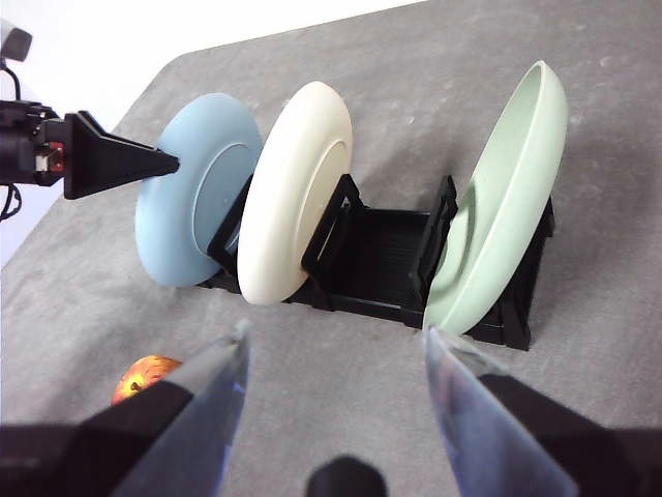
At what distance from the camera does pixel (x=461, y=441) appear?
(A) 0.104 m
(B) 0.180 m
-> A
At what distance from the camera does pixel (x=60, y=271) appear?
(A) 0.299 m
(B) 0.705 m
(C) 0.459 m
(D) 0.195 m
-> B
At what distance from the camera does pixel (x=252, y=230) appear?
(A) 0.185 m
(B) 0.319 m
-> B
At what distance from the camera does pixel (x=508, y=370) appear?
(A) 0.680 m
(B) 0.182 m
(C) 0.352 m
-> C
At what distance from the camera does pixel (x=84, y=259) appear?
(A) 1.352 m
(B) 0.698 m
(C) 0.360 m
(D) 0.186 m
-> B
